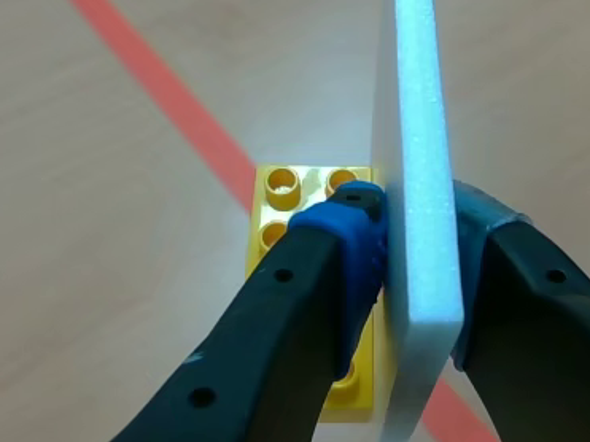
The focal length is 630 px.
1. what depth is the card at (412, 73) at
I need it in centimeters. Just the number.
9.9
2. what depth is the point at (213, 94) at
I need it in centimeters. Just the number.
34.8
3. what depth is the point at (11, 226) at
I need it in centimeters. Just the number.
31.3
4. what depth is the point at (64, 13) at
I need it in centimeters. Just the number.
38.8
